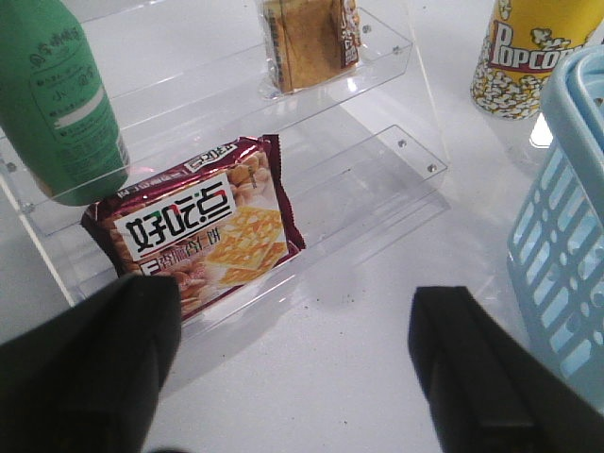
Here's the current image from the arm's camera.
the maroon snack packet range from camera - 0.33 meters.
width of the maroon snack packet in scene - 0.14 meters.
